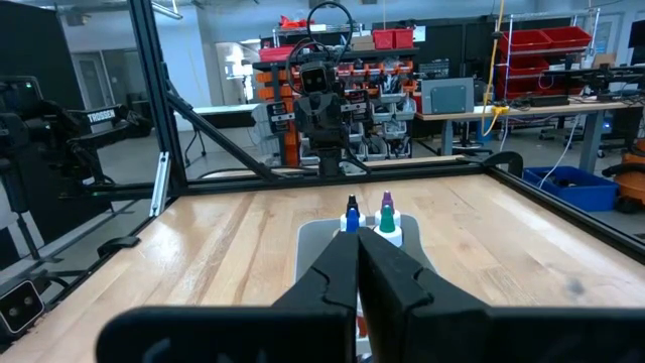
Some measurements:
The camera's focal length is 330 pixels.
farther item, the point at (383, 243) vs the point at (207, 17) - The point at (207, 17).
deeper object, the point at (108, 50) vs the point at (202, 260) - The point at (108, 50).
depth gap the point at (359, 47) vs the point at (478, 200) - 1.54 m.
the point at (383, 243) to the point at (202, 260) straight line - 0.45 m.
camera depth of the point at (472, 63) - 3.58 m.
